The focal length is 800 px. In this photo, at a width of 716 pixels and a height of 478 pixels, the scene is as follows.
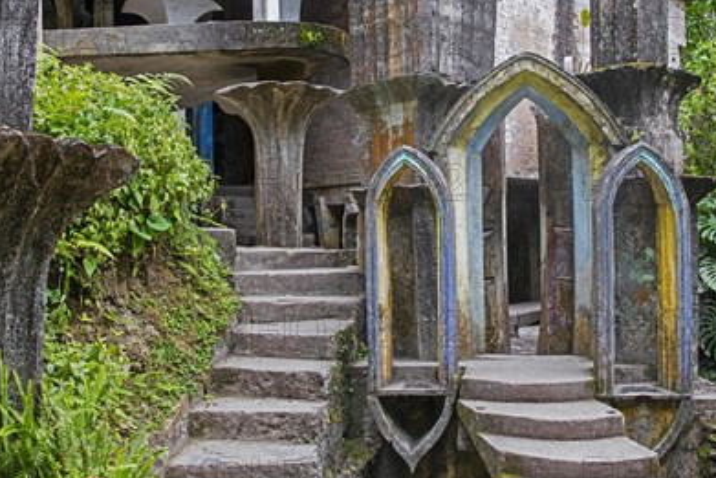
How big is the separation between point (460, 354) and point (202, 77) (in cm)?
733

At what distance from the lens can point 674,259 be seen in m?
4.70

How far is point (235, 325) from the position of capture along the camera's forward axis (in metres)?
5.50

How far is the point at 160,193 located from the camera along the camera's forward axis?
16.3 ft

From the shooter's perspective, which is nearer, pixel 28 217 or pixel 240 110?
pixel 28 217

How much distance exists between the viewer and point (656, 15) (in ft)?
18.2

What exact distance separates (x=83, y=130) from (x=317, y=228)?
7.64 meters

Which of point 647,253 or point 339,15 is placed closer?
point 647,253

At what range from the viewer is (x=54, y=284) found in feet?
13.7

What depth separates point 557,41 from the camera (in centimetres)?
1339

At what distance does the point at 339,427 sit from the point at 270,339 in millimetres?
781

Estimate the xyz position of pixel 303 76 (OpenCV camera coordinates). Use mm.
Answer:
(-722, -2157, 10677)

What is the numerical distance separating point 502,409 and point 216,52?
273 inches

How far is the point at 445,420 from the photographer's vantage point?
186 inches

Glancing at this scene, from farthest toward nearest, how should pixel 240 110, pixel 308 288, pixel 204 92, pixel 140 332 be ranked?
pixel 204 92, pixel 240 110, pixel 308 288, pixel 140 332

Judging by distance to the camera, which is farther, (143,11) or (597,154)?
(143,11)

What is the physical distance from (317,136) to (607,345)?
8.30m

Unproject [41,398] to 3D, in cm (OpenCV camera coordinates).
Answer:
(-114, 57, 296)

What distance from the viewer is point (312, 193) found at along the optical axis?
40.9 feet

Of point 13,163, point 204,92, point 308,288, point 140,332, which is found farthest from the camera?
point 204,92

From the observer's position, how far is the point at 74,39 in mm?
10427

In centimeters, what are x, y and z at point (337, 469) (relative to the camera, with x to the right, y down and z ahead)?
(-12, 135, 474)

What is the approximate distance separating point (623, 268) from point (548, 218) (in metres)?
0.89
